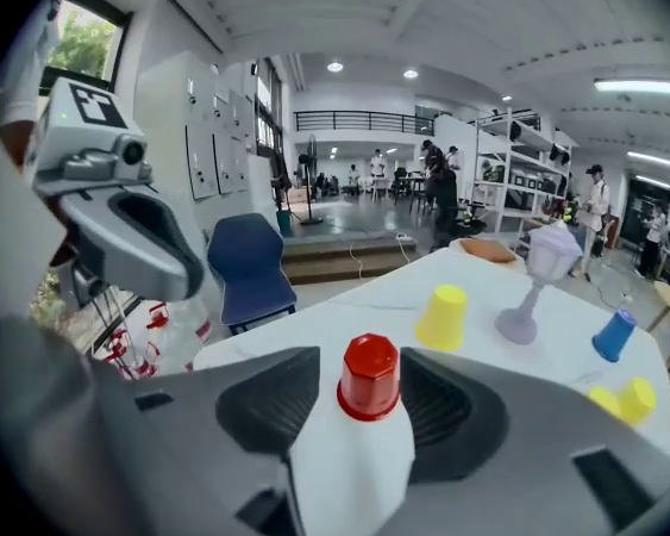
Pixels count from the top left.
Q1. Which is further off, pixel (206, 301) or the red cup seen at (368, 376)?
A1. pixel (206, 301)

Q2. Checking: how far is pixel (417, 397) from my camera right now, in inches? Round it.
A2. 3 in

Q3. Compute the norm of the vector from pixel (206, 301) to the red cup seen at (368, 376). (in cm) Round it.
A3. 131 cm

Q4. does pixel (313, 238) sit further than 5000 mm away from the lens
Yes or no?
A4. no

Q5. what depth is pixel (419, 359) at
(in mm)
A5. 78 mm

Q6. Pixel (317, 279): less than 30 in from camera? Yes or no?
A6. no

